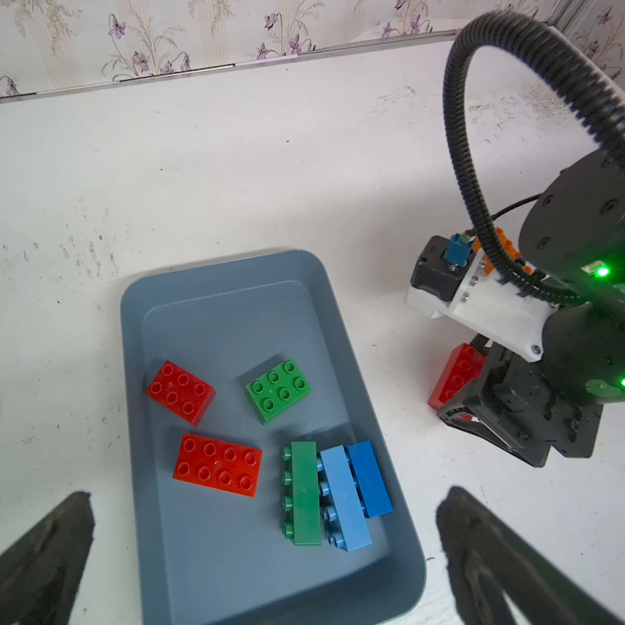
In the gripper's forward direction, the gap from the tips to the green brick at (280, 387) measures 17.2 cm.
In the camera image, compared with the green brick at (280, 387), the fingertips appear lower.
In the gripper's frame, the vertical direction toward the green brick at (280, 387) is down.
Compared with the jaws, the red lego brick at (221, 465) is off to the left.
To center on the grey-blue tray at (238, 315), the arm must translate left.
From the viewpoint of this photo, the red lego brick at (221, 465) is 26.7 cm away.
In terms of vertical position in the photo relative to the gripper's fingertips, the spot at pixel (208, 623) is further down.
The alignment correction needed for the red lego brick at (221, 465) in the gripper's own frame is 3.7 cm left and 13.3 cm down.
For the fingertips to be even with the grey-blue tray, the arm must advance 24.2 cm.
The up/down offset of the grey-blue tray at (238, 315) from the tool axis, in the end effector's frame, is 7.5 cm down.
